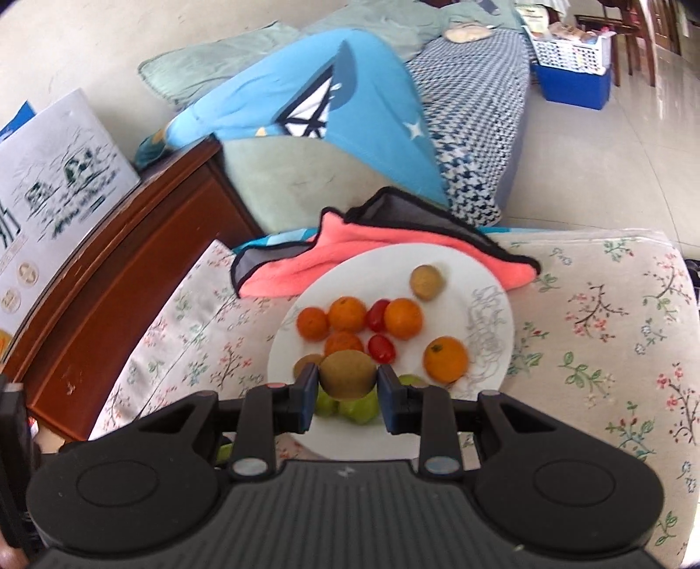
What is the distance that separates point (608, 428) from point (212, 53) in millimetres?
1019

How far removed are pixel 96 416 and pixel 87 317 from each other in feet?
0.450

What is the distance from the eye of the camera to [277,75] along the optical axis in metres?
0.293

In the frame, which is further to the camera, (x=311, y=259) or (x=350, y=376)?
(x=311, y=259)

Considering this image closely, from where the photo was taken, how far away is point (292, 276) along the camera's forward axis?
1.167 ft

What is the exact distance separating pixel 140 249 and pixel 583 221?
954 millimetres

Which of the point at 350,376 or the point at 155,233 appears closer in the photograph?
the point at 350,376

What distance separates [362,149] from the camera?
1.049 feet

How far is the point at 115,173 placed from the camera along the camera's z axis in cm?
36.7

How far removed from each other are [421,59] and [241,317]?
1084 mm

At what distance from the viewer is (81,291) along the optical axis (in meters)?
0.303

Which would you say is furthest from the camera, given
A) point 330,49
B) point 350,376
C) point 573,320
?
point 330,49

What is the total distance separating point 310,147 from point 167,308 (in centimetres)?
27.7

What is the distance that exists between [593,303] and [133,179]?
1.914 feet

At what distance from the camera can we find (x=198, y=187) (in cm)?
42.8

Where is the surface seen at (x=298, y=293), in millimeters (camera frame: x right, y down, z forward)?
(-52, -1, 358)

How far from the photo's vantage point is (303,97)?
0.302 meters

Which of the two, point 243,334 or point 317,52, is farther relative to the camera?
point 243,334

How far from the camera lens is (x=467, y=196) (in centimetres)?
41.8

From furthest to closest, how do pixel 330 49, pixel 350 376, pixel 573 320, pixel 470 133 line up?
pixel 470 133
pixel 330 49
pixel 573 320
pixel 350 376

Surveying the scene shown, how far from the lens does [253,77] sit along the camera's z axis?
30.7 centimetres

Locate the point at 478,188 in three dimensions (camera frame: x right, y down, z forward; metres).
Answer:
(0.185, -0.147, 0.408)

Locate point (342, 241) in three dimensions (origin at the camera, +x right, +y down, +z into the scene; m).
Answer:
(-0.003, -0.056, 0.344)
